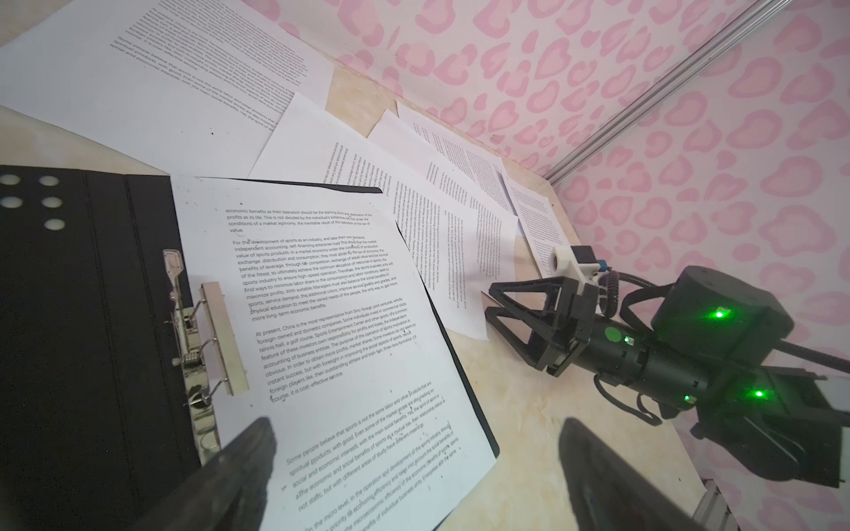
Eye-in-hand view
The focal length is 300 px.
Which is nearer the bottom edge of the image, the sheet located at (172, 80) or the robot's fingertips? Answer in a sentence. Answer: The robot's fingertips are closer to the bottom edge than the sheet located at (172, 80).
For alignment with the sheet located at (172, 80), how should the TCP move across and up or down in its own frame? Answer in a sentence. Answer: Lining the jaws up with the sheet located at (172, 80) requires a translation of 21.5 centimeters left and 10.7 centimeters up.
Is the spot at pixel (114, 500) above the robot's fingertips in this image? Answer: No.
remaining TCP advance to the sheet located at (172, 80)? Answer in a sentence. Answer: Moving straight along its axis, the tool tip reaches the level of the sheet located at (172, 80) after 25.2 centimeters.
